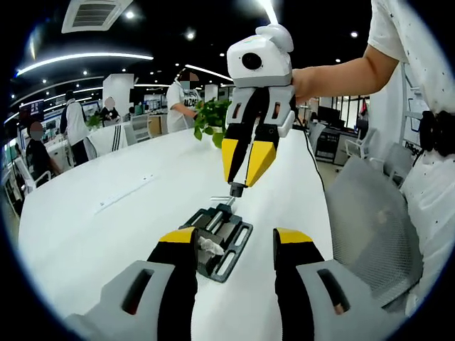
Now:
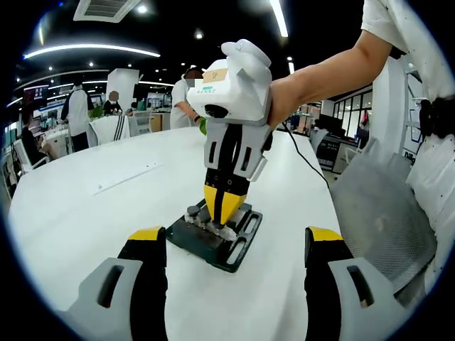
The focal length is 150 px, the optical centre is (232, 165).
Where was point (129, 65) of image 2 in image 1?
[123, 70]
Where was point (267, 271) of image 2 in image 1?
[254, 281]
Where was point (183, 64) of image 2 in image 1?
[177, 64]
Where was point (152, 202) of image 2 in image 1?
[150, 217]
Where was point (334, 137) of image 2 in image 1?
[333, 129]
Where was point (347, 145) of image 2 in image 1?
[346, 136]
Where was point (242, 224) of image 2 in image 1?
[232, 236]
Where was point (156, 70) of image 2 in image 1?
[151, 72]
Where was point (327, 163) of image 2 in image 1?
[328, 155]
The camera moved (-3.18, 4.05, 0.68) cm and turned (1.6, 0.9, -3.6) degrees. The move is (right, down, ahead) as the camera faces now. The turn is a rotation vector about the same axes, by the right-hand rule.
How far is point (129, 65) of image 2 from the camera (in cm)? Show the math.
Match in image 1: (123, 70)
Lens distortion: too large to triangulate
Estimated depth ≈ 357.5 cm
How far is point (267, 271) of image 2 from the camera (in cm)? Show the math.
Match in image 1: (254, 281)
Lens distortion: too large to triangulate
Estimated depth ≈ 18.0 cm
